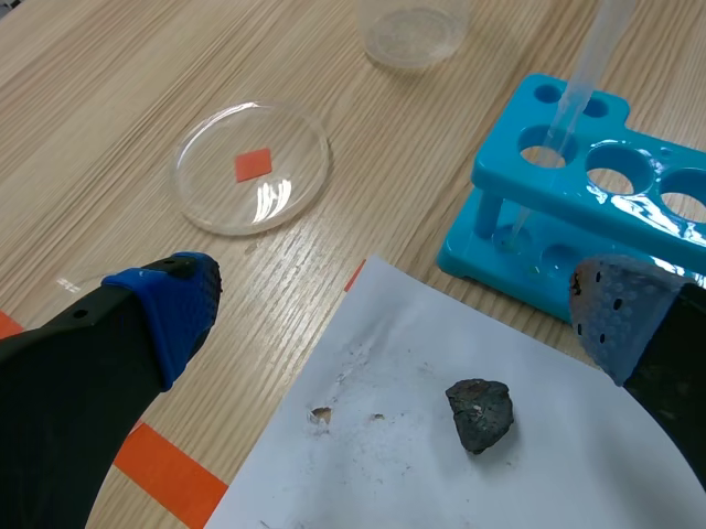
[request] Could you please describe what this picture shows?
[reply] Two gripper fingers with blue tips reach over a wooden table holding a dark rocky lump on white paper, a clear round dish, a clear container and a blue rack with a clear tube in it.
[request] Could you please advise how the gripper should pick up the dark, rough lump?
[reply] Close the fingers gently around its sides and lift slowly, since its uneven surface could slip or crumble.
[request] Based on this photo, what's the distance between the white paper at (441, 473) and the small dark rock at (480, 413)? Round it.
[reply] Around 3 centimetres.
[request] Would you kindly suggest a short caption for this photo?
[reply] Gripper above a tabletop with lab items
